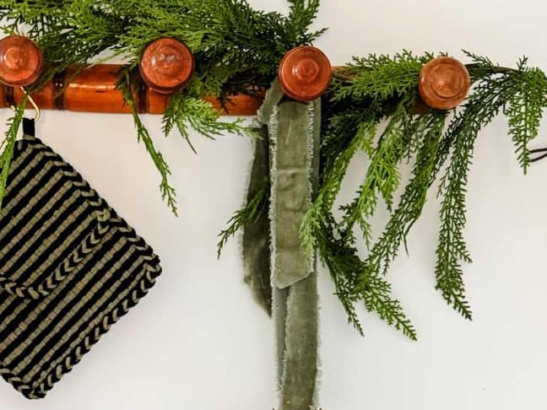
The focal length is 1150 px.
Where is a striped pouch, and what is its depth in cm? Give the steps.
Pixel: (35, 269)
Edges: (1, 375), (68, 165)
Apparent span = sqrt((68 - 1)**2 + (375 - 165)**2) = 220 px
Real span ~ 19.9 cm
Distance from the camera = focal length * real span / apparent span = 1150 * 19.9 / 220 = 104.0 cm
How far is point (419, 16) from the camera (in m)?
1.072
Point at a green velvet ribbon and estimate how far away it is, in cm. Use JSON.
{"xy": [284, 246], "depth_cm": 102.3}
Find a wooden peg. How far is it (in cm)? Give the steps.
Pixel: (304, 72)
Edges: (298, 99), (311, 46)
Apparent span = sqrt((311 - 298)**2 + (99 - 46)**2) = 55 px
Real span ~ 4.7 cm
Distance from the camera = focal length * real span / apparent span = 1150 * 4.7 / 55 = 98.3 cm
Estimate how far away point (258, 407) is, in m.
1.106
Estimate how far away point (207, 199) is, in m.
1.090
